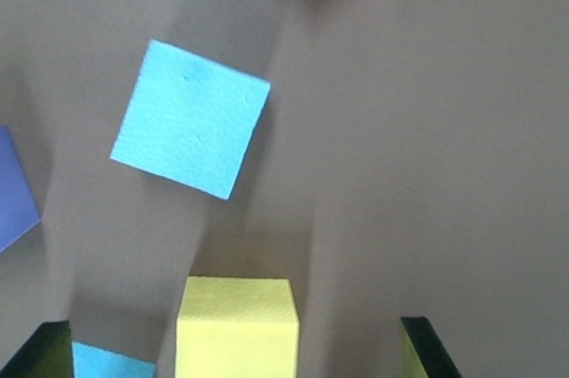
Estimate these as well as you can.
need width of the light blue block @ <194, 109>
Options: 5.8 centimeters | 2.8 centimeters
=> 5.8 centimeters
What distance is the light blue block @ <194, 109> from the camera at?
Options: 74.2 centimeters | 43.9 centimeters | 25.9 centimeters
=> 25.9 centimeters
